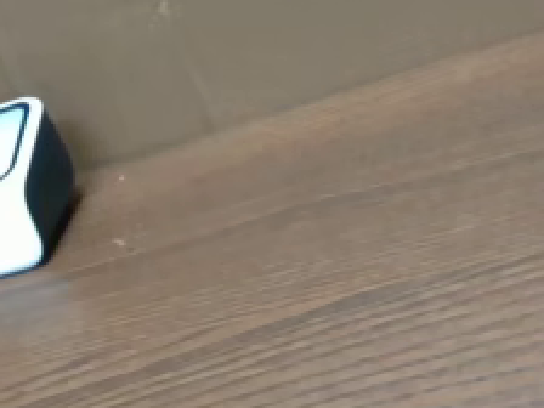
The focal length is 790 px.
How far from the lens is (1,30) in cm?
63.0

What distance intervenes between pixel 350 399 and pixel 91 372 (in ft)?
0.514

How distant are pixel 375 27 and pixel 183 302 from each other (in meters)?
0.270

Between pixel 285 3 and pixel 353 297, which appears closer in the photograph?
pixel 353 297

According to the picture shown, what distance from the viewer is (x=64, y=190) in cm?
61.8

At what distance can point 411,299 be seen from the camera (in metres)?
0.392

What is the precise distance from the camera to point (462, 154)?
487mm

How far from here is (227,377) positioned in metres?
0.394

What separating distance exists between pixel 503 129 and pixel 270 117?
205mm

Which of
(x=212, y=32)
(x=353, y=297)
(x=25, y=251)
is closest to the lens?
(x=353, y=297)

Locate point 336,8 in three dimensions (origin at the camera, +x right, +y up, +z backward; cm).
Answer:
(4.8, 14.9, -59.5)

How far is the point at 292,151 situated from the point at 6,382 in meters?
0.250

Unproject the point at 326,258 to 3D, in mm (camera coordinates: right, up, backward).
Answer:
(30, -30, -447)

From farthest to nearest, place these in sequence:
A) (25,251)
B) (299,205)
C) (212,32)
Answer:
(212,32), (25,251), (299,205)

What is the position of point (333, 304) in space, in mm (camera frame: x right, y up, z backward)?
(31, -51, -410)

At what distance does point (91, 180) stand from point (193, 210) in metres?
0.147

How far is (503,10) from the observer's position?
1.916 feet

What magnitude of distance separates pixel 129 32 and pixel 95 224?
15.8 centimetres

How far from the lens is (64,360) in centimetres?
45.3

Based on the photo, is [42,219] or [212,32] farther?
[212,32]

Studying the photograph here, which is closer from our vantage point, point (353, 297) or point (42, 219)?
point (353, 297)

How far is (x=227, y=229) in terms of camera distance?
51.2 centimetres

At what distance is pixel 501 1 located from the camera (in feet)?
1.906
